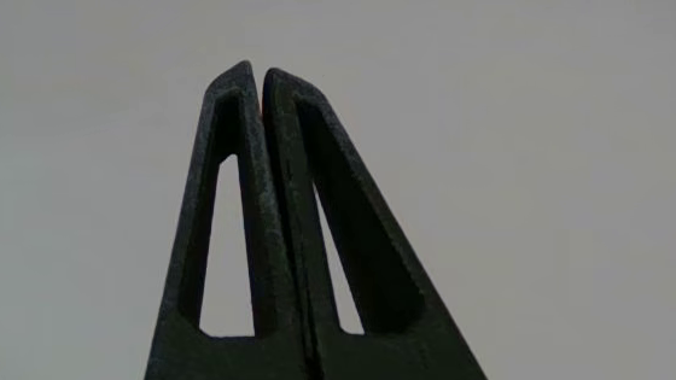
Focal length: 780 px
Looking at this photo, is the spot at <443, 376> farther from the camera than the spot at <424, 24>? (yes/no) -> No.
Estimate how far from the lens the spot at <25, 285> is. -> I'd estimate 11.0 inches.
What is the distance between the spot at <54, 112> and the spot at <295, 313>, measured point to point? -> Around 10.4 inches, point to point.
